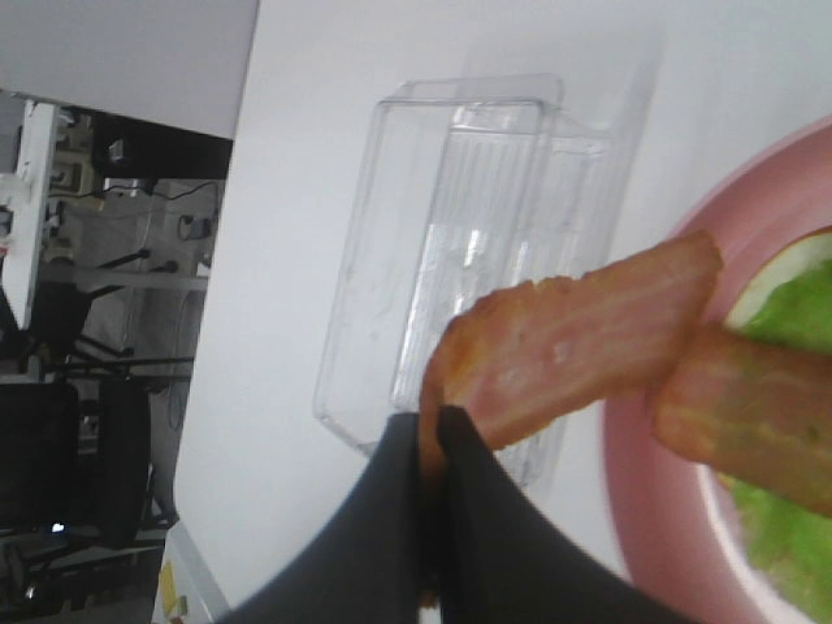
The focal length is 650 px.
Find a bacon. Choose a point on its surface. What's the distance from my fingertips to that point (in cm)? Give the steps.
Where the fingertips would meet: pixel (416, 456), depth: about 12.0 cm
Bacon: pixel (744, 408), depth: about 20.7 cm
Forward = object depth - fingertip depth = 20.7 - 12.0 = 8.7 cm
Right of the fingertips: about 10.3 cm
Down from the fingertips: about 0.7 cm
Straight-line distance = sqrt(forward^2 + right^2 + down^2) = sqrt(8.7^2 + 10.3^2 + 0.7^2) = 13.5 cm
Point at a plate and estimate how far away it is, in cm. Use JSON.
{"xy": [674, 523], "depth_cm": 23.9}
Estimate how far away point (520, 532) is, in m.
0.078
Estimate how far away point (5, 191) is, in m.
2.125
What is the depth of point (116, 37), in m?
0.580
